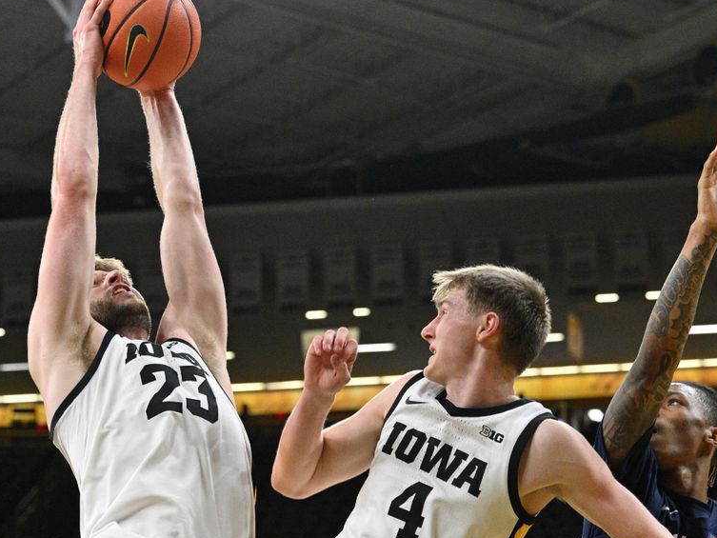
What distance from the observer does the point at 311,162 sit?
14.5m

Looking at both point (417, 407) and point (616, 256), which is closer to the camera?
point (417, 407)

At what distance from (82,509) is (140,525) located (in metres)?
0.22

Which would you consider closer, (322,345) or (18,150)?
(322,345)

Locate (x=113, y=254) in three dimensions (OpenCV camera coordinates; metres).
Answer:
(-3.48, -0.20, 14.35)

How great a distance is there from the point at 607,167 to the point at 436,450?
11526mm

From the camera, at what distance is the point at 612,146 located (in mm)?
13263

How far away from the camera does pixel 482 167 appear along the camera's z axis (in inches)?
540

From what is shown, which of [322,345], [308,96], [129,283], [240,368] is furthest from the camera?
[240,368]

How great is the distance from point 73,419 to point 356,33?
8622 millimetres

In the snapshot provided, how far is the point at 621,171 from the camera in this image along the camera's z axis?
13.7 meters

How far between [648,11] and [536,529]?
673cm

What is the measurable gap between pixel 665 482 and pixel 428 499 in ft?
3.52

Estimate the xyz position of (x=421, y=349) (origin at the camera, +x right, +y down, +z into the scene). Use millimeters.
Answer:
(904, 1164, 14497)

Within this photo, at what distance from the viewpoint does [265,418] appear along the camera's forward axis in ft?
49.0

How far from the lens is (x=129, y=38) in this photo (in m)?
3.46

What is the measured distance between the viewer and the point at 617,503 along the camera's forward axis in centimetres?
263

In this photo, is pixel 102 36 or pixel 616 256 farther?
pixel 616 256

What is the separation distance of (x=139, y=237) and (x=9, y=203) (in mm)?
2055

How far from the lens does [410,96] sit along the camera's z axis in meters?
12.7

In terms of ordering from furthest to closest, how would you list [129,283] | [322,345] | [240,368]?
[240,368]
[129,283]
[322,345]

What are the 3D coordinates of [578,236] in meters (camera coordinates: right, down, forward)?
(3.00, -0.44, 13.77)

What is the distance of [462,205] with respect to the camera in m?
14.0
